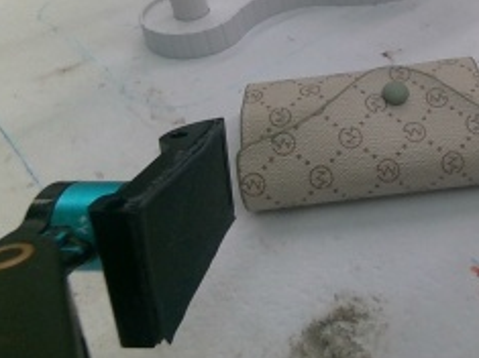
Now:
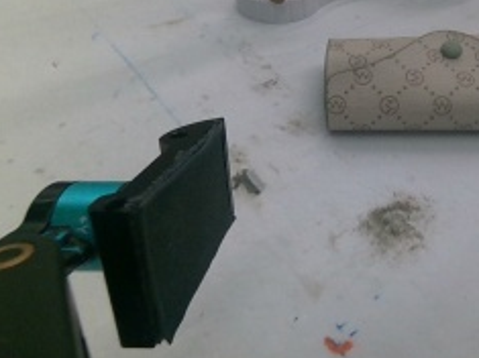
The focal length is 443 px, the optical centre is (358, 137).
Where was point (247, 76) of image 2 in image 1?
[154, 137]
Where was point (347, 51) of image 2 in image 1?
[268, 104]
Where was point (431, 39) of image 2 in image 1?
[369, 81]
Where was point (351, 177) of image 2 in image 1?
[280, 279]
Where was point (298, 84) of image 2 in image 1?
hidden
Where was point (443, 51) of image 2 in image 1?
[385, 97]
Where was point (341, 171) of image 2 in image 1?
[267, 271]
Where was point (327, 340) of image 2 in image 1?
out of view
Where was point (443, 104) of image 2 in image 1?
[390, 168]
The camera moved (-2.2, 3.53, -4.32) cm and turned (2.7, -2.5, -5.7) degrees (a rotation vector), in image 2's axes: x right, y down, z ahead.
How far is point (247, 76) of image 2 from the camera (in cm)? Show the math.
Same point in image 1: (154, 137)
Lens distortion: small
With the camera's turn undone = (154, 137) rotated by (-2.7, 2.5, 5.7) degrees = (177, 139)
Shift in x = 177 - 247 = -70 px
Pixels from centre = 177 - 358 = -181 px
Depth = (focal length · move right - pixels from centre · move ahead) / shift = (443 · (-2.2) - (-181) · (-4.32)) / (-70) = (-974.6 - 781.92) / (-70) = -1756.52 / (-70) = 25.1 cm
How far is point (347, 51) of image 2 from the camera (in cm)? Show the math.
Same point in image 1: (268, 104)
Lens distortion: small
With the camera's turn undone = (268, 104) rotated by (-2.7, 2.5, 5.7) degrees = (291, 117)
Shift in y = 117 - 51 = 66 px
Pixels from centre = 117 - 137 = -20 px
Depth = (focal length · move down - pixels from centre · move ahead) / shift = (443 · 3.53 - (-20) · (-4.32)) / 66 = (1563.79 - 86.4) / 66 = 1477.39 / 66 = 22.4 cm
